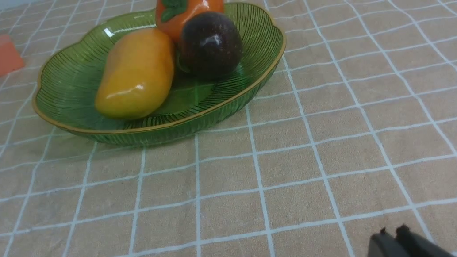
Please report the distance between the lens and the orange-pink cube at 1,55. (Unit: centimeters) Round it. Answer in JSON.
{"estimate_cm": 50}
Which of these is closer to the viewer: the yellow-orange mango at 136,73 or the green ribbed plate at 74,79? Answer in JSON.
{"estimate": "yellow-orange mango"}
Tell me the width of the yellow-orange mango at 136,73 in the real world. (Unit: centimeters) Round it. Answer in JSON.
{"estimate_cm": 7}
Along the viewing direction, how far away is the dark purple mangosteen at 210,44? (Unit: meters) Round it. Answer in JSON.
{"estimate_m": 0.38}
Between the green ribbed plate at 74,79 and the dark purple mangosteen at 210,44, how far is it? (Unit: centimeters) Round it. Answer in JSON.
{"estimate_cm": 17}
